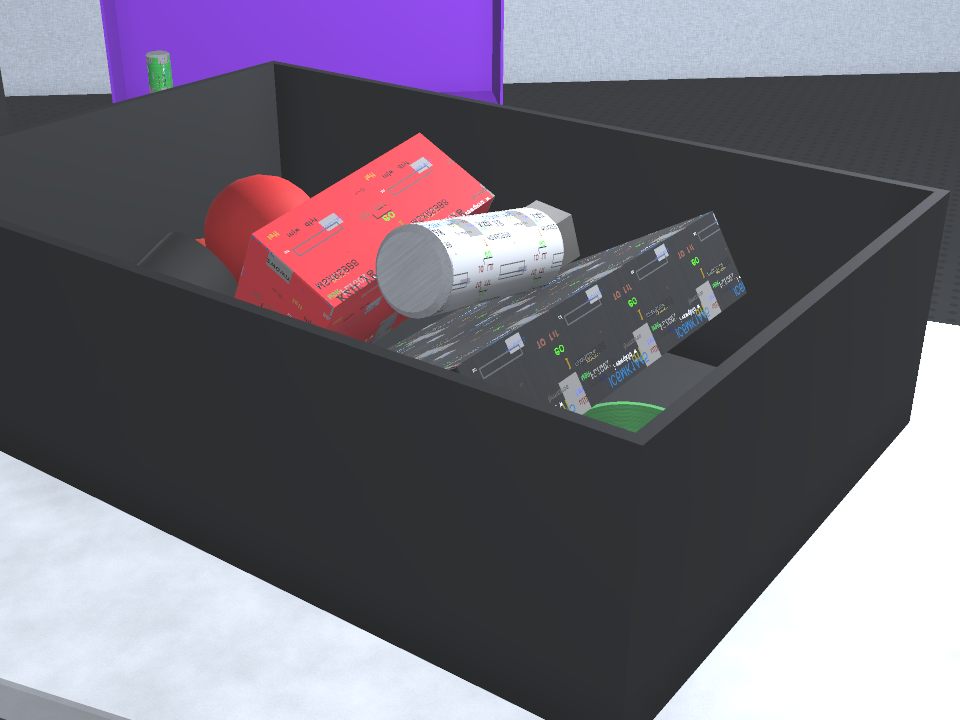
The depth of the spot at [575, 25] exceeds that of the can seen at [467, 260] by 139.2 inches.
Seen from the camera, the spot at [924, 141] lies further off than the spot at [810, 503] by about 116.7 inches.
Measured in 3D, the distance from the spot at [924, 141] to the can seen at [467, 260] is 130.9 inches.
